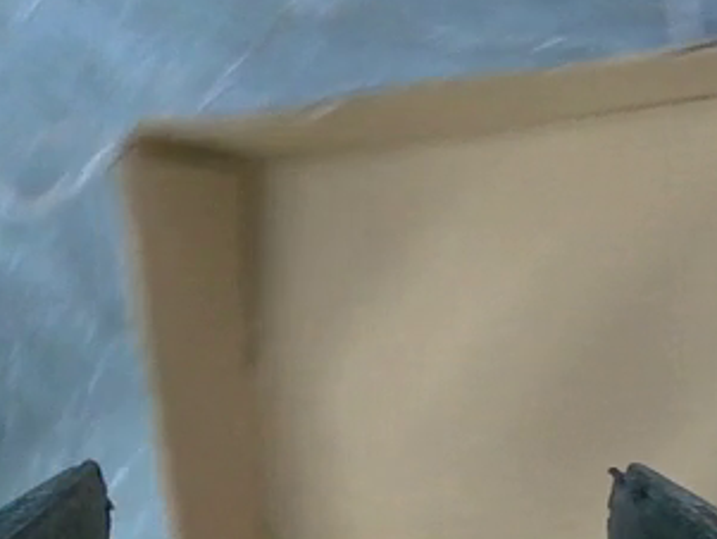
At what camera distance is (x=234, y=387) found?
10.59 inches

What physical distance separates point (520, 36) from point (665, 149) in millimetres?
50

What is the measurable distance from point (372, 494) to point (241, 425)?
0.045 m

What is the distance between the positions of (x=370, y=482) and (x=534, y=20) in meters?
0.139

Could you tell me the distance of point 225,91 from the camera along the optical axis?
11.22 inches

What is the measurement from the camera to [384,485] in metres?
0.275

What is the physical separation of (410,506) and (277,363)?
0.194 feet

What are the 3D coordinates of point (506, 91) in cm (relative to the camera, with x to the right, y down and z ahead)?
(3.6, -4.2, 23.2)

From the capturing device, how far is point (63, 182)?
0.982ft

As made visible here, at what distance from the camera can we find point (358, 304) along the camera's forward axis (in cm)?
27.6

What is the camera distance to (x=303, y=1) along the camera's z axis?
0.278 meters

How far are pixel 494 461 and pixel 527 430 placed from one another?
0.044 feet

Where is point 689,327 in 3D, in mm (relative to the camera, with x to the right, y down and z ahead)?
(90, 16, 253)

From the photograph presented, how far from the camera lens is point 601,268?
258 millimetres

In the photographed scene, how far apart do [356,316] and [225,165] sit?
0.057 meters

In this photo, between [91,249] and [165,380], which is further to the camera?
[91,249]

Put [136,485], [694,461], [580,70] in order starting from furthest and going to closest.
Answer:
[136,485], [694,461], [580,70]

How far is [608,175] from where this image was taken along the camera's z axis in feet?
0.845

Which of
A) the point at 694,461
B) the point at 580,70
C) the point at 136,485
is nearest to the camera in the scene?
the point at 580,70

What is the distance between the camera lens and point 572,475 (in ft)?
0.855

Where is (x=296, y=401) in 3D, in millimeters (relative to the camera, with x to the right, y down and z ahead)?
(-19, 41, 281)

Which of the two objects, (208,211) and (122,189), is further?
(208,211)

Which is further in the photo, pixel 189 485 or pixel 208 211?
pixel 208 211
